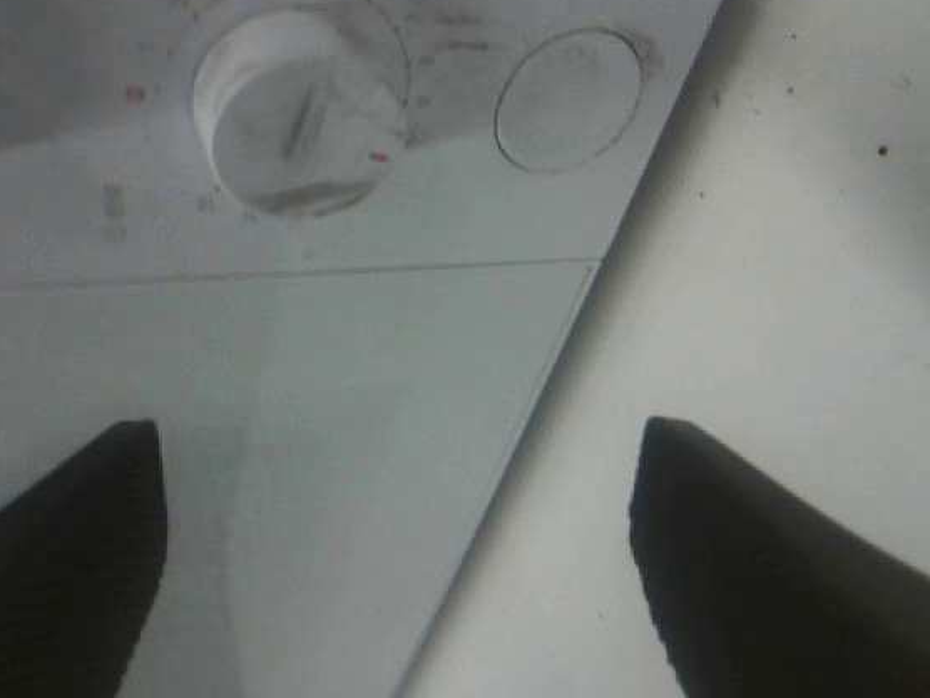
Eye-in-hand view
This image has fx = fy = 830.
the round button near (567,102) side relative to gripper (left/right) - Right
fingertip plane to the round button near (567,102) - 0.083 m
